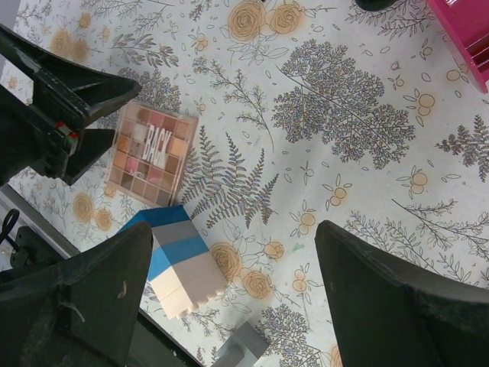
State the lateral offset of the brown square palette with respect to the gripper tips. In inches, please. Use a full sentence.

The left/right displacement of the brown square palette relative to the tool tip is 3.6 inches to the left.

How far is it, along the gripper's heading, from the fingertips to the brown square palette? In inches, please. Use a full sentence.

The forward offset of the brown square palette from the gripper's fingertips along the gripper's pointing direction is 7.9 inches.

